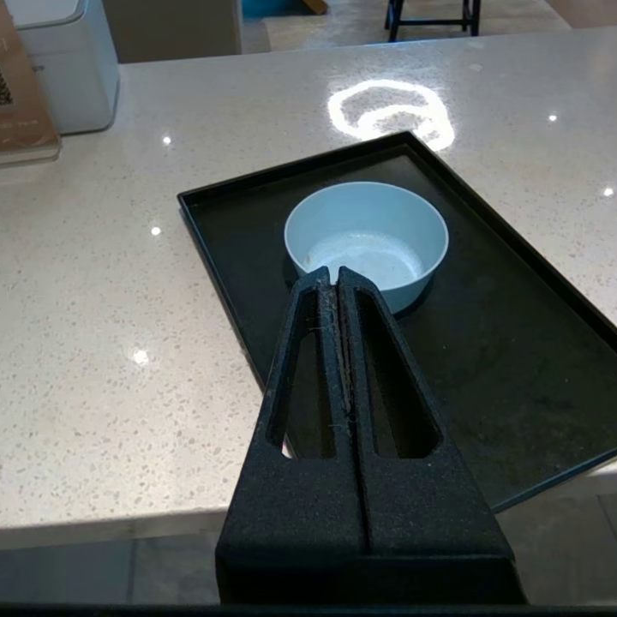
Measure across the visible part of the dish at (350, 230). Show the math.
Actual size ≈ 12.1 cm
Opposite edges: (293, 207), (438, 266)
Size in the image = √((438 − 293)² + (266 − 207)²) = 157 px
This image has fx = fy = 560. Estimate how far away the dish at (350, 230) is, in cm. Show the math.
Distance = focal length × actual size / size in the image = 560 × 12.1 / 157 = 43.2 cm
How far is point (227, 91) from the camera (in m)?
0.67
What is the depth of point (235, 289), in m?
0.44
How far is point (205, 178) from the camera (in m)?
0.55
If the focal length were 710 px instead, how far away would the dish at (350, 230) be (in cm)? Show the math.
Distance = focal length × actual size / size in the image = 710 × 12.1 / 157 = 54.7 cm
